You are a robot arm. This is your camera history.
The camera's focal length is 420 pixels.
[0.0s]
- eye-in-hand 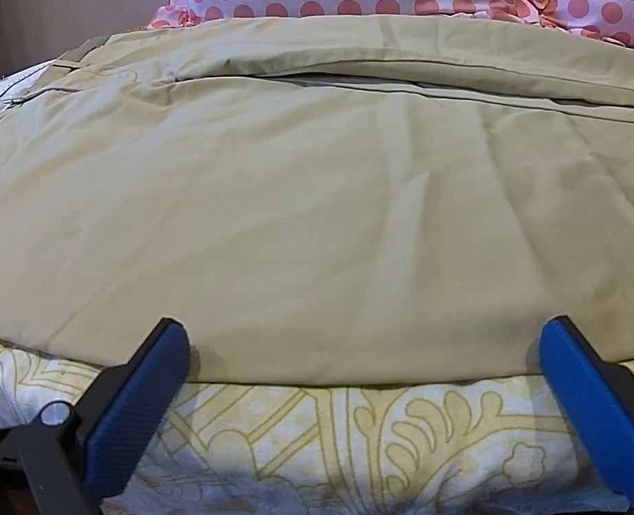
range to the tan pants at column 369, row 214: 15.6 cm
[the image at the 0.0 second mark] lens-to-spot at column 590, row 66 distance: 28.8 cm
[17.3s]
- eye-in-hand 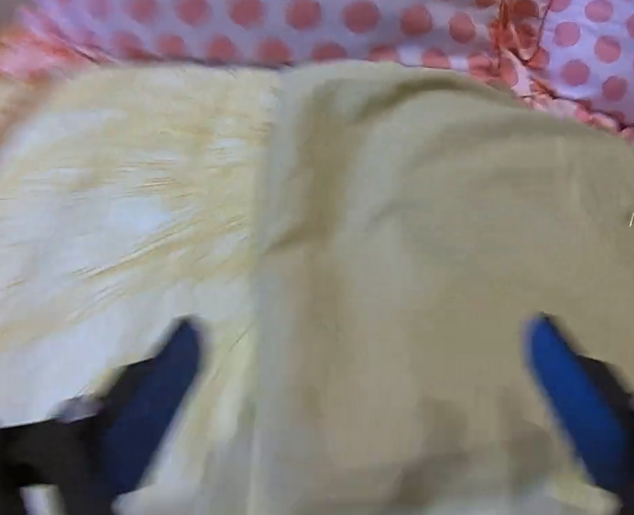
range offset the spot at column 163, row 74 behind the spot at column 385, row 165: 7.5 cm
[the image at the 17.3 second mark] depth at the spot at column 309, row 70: 24.7 cm
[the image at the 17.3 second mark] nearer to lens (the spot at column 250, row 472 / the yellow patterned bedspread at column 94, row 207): the spot at column 250, row 472
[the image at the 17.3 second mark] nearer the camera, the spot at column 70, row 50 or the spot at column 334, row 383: the spot at column 334, row 383
